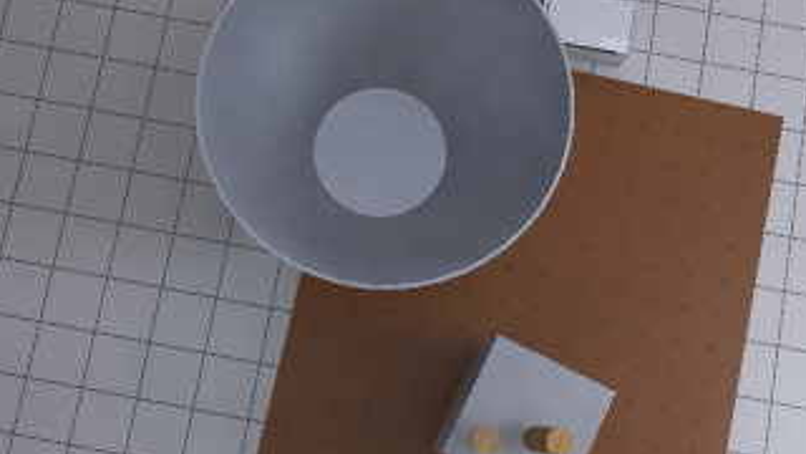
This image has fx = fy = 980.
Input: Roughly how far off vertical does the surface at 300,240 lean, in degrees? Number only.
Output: 27
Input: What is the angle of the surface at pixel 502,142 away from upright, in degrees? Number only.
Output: 32
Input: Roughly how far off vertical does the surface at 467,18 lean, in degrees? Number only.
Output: 29
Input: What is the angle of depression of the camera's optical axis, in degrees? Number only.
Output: 79
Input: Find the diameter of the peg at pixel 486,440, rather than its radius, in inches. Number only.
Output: 0.6
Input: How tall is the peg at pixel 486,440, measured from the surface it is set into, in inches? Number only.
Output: 0.3
